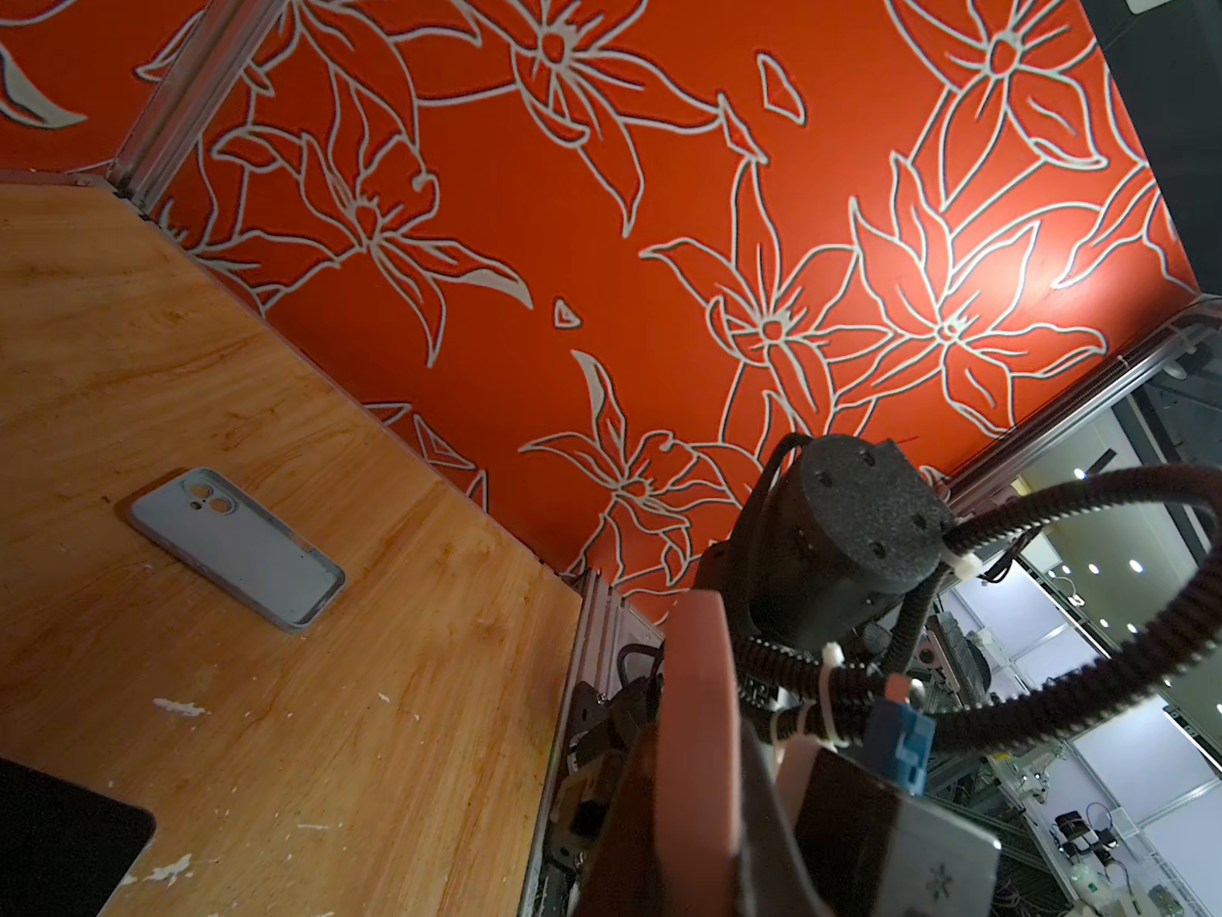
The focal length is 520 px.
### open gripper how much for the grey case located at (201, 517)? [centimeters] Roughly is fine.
Side to side, the width of the grey case located at (201, 517) is about 8 centimeters.

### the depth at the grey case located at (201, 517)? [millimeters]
The camera is separated from the grey case located at (201, 517) by 429 millimeters.

